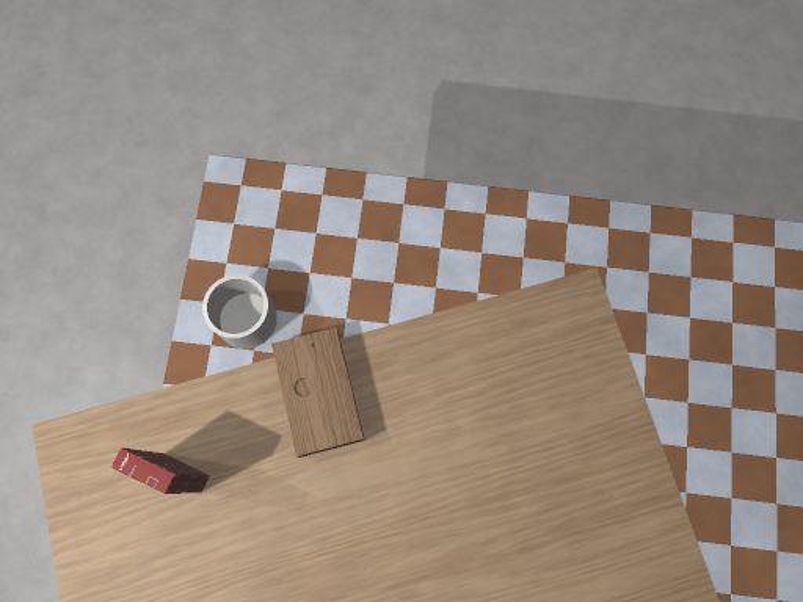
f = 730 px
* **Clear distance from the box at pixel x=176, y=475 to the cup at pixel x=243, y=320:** 13.6 cm
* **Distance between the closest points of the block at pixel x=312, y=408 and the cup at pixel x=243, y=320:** 1.4 cm
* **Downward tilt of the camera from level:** 76 deg
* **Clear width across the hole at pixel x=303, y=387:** 2.1 cm
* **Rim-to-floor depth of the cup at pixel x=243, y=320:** 6.0 cm
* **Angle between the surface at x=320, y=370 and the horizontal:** 0 deg
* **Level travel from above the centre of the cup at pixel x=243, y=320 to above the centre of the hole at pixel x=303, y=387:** 10.9 cm
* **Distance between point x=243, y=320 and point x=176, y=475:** 21.4 cm
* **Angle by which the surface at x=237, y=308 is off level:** 1 deg
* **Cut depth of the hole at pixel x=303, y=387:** 0.4 cm
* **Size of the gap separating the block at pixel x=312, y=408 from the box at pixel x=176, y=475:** 9.8 cm
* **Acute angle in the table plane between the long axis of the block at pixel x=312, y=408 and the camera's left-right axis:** 75 deg
